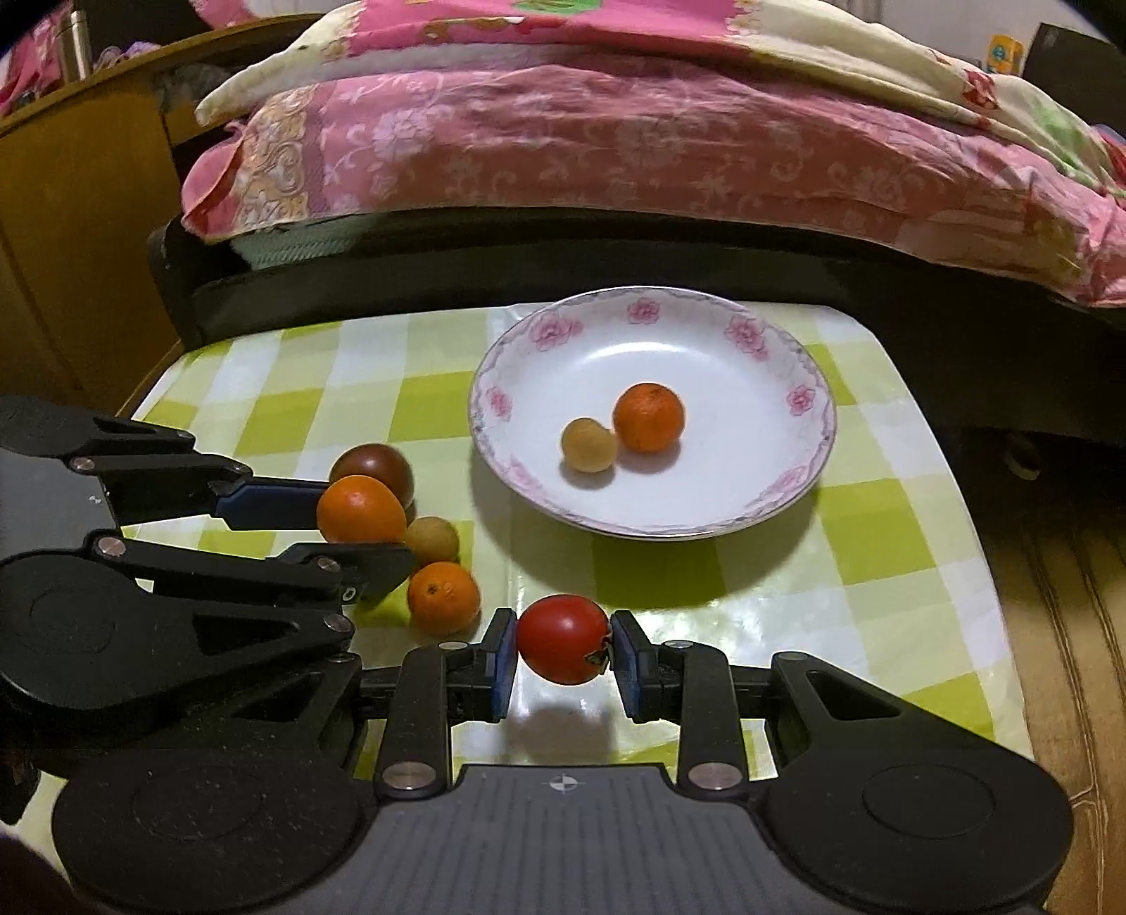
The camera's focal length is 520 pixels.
Q1. If the image is split into two equal columns numbered 0 and 1 from the left, which holds the green-checked plastic cloth at [870, 576], column 0 or column 1?
A1. column 1

Q2. The green-checked plastic cloth at [870, 576] would end up on which side, left or right, if the picture were turned through 180°?
A2. left

